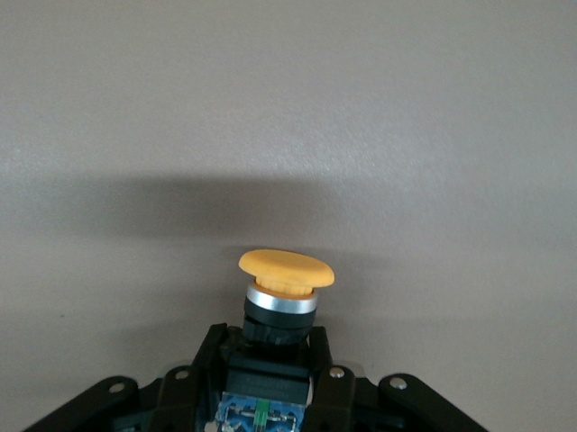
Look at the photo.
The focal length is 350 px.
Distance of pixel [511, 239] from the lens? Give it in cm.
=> It's about 18cm away.
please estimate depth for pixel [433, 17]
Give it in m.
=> I'd say 0.17m.
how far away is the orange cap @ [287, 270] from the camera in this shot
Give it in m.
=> Depth: 0.14m.
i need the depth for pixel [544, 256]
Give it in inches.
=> Estimated at 7in.
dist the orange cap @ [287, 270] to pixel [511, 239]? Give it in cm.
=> 12cm
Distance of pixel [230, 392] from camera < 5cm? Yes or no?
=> no
